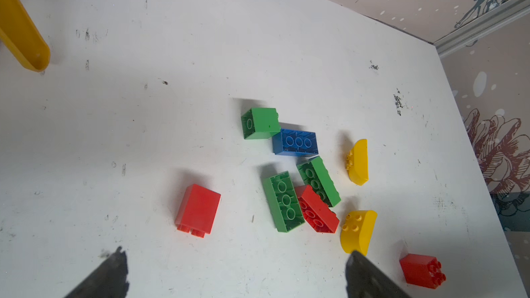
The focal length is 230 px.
**gripper has to go left to reach the blue brick at 295,143?
A. No B. Yes**
A.

**Relative to my gripper, is the long green brick at 277,185 on the left or the right?
A. left B. right**
B.

**Are the gripper fingertips closer than 100 mm to the square green brick at 259,120?
A. Yes B. No**
B.

**How far ahead along the tool axis is the long green brick at 277,185 from the TCP?
A. 165 mm B. 1655 mm C. 767 mm D. 355 mm**
A.

